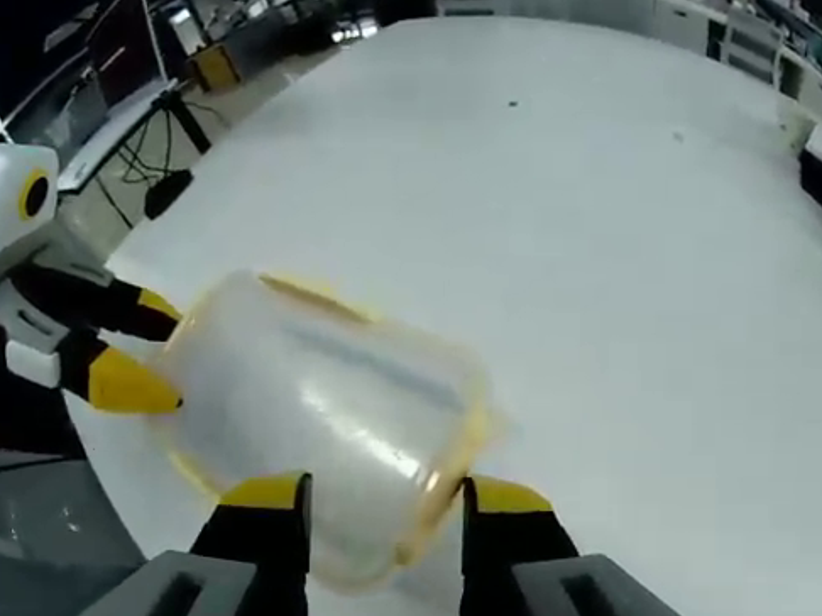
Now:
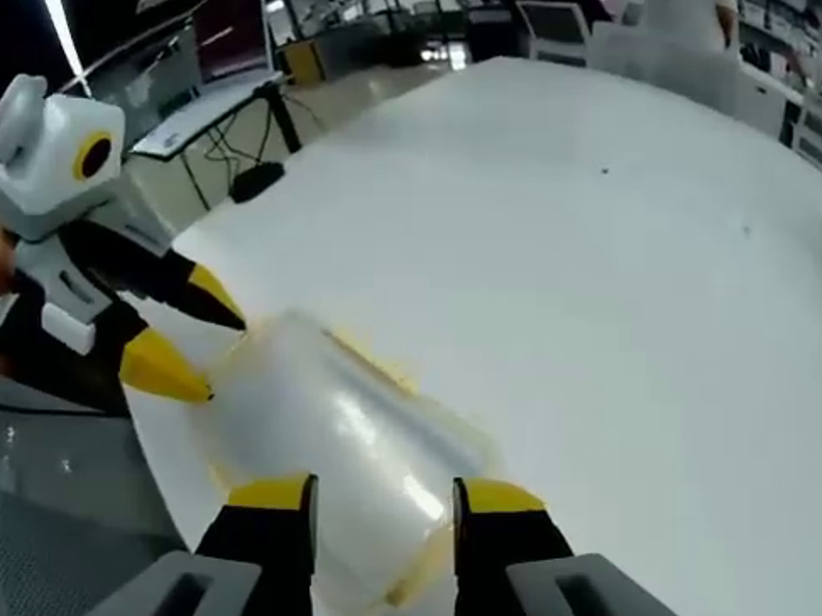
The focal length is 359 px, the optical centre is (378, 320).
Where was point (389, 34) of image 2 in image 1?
[297, 23]
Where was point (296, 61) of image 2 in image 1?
[209, 68]
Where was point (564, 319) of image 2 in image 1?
[496, 262]
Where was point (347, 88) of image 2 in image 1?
[262, 84]
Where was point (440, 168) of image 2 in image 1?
[347, 137]
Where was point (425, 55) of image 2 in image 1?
[336, 36]
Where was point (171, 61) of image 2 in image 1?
[87, 93]
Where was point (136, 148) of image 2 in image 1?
[58, 185]
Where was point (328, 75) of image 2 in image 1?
[243, 75]
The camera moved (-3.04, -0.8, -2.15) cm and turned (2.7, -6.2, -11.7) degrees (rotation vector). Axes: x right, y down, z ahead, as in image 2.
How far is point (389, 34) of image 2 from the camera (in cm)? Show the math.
In image 1: (297, 23)
Lens distortion: too large to triangulate
Depth ≈ 372.6 cm
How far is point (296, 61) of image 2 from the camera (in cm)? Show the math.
In image 1: (209, 68)
Lens distortion: too large to triangulate
Depth ≈ 394.2 cm
